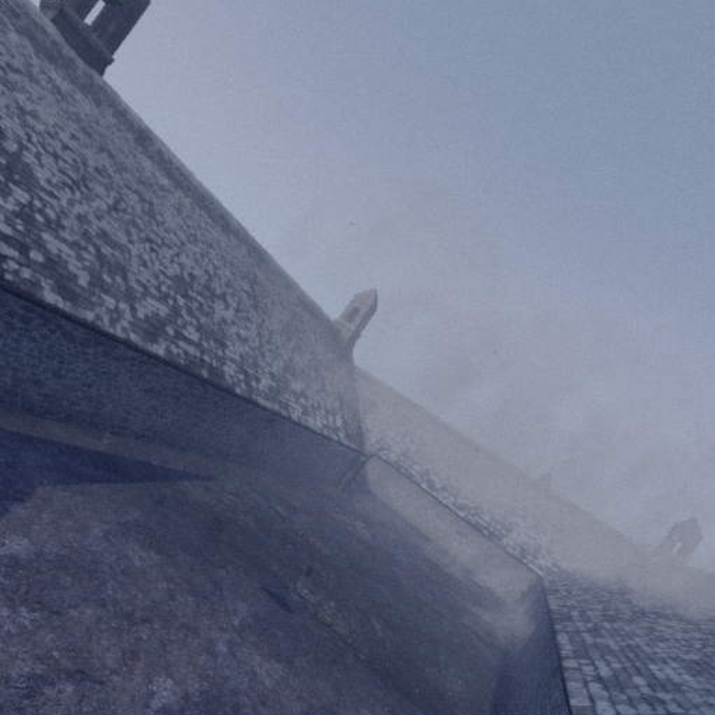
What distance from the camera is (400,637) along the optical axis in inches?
539

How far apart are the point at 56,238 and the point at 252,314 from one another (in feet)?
31.8

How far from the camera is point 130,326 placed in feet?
40.5

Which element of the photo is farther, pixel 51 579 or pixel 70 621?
pixel 51 579

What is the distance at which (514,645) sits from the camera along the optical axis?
21.9 m

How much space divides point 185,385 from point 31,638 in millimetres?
9779

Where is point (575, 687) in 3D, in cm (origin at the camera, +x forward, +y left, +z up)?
(894, -429, -657)

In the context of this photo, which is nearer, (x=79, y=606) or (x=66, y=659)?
(x=66, y=659)

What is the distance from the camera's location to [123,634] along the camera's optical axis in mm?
6594

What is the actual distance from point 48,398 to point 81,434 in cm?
140

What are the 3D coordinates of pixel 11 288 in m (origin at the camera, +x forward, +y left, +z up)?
(9.22, 7.50, 1.47)

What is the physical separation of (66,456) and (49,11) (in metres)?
13.1

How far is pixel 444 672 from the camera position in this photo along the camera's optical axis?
1344 centimetres

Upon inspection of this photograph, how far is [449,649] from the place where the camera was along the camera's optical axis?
15.5 m

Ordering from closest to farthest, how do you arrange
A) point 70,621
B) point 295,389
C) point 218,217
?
point 70,621 → point 218,217 → point 295,389

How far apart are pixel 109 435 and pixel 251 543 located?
543cm

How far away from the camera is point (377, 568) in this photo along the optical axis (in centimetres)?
1867

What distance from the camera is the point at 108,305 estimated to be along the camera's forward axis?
11.8m

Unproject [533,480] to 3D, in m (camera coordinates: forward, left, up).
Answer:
(40.63, -15.49, -11.07)

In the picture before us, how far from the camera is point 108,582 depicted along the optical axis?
739 cm

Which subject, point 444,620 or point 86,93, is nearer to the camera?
point 86,93

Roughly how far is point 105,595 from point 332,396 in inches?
799

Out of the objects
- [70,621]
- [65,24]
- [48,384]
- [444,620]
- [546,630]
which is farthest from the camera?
[444,620]
